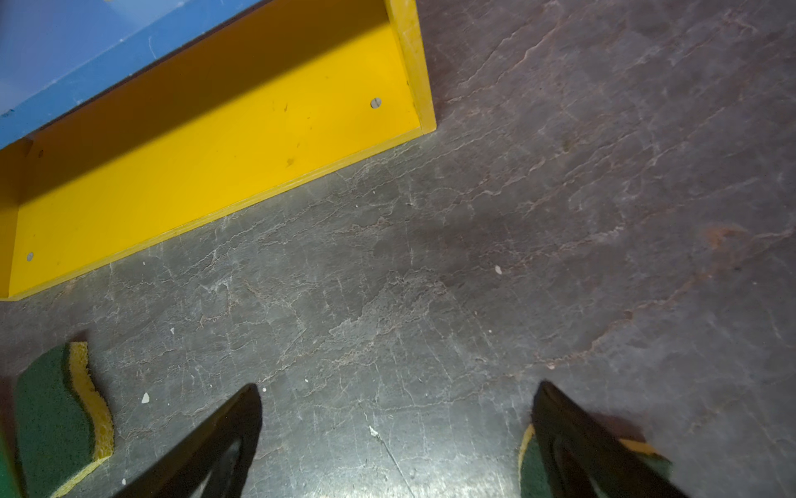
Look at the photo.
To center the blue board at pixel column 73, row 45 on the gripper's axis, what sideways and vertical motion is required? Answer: left: 149 mm / up: 107 mm
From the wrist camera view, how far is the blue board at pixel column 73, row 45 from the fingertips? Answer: around 203 mm
